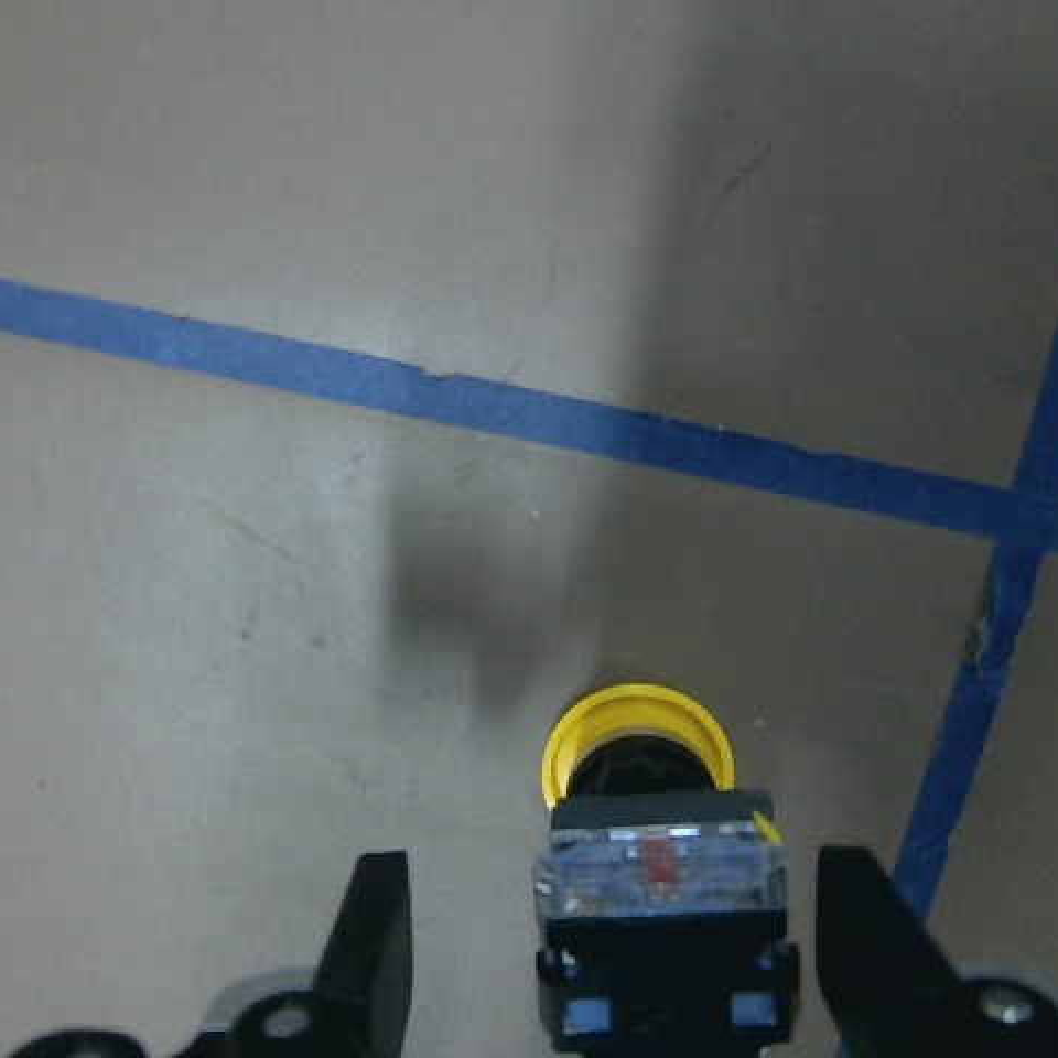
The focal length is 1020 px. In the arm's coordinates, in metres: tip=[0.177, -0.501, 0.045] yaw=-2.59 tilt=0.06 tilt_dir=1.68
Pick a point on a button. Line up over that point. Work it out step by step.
Button: pixel (640, 750)
Going straight down, the gripper lands at: (609, 899)
Gap right in the picture ≈ 0.007 m
Gap up in the picture ≈ 0.013 m
Picture right, in the arm's axes = (cos(yaw), sin(yaw)) = (cos(-2.59), sin(-2.59)) = (-0.852, -0.524)
Picture up, in the arm's axes = (-sin(yaw), cos(yaw)) = (0.524, -0.852)
Move = gap right · picture right + gap up · picture up = 0.007 · (-0.852, -0.524) + 0.013 · (0.524, -0.852) = (0.001, -0.015) m
Goal = tip + move = (0.177, -0.501) + (0.001, -0.015) = (0.178, -0.516) m
Distance to move = √(0.001² + (-0.015)²) = 0.015 m
Lined up already (within 0.02 m)? 0.015 < 0.02, so yes
